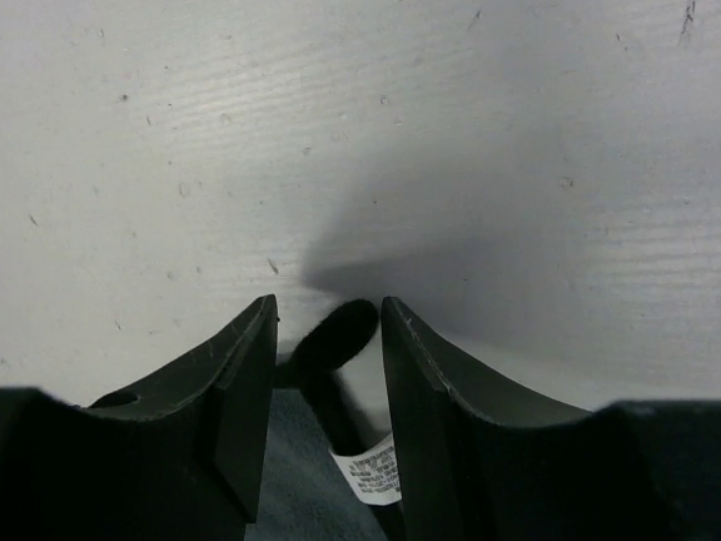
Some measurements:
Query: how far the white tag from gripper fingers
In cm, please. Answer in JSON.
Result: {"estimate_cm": 6.5}
